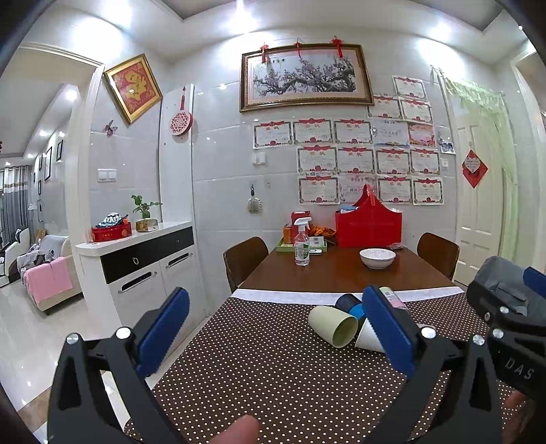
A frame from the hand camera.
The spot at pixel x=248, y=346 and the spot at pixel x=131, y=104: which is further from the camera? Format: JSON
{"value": "spot at pixel x=131, y=104"}
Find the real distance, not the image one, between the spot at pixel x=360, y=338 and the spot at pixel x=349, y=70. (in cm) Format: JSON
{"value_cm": 166.9}
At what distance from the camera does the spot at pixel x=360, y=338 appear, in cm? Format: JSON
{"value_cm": 36.5}
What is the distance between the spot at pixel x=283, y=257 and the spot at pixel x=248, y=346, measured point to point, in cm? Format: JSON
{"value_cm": 68.8}
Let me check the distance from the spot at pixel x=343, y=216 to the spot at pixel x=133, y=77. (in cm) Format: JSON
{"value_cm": 195.6}
